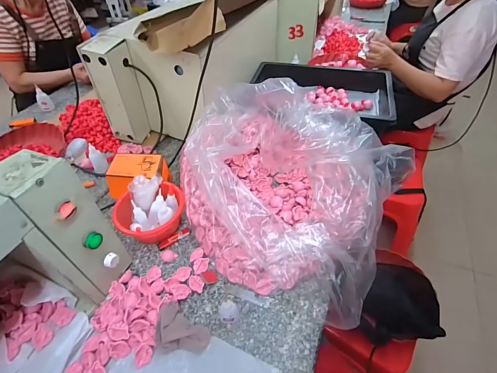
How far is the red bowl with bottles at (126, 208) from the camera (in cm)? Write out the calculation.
Edge pixels: (112, 211), (183, 211)
Physical size ≈ 15.9 cm
Size in the image = 183 - 112 = 71 px
Focal length ≈ 290 px
Depth = focal length * physical size / size in the image = 290 * 15.9 / 71 = 64.9 cm
